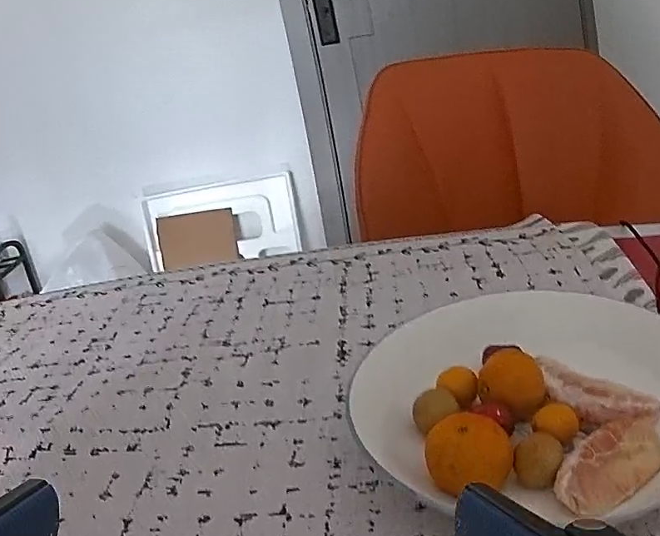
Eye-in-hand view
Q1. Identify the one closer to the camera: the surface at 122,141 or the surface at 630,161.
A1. That's the surface at 630,161.

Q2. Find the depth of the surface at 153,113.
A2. Close to 1.687 m.

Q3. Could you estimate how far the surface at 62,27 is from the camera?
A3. 1.594 m or so.

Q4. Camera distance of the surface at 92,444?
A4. Somewhere near 0.345 m.

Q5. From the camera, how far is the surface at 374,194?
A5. About 0.727 m.

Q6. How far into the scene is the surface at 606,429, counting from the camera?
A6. Its depth is about 0.258 m.

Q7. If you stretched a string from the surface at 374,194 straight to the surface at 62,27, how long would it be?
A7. Close to 1.342 m.

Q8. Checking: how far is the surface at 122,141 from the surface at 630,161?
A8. I get 1.410 m.

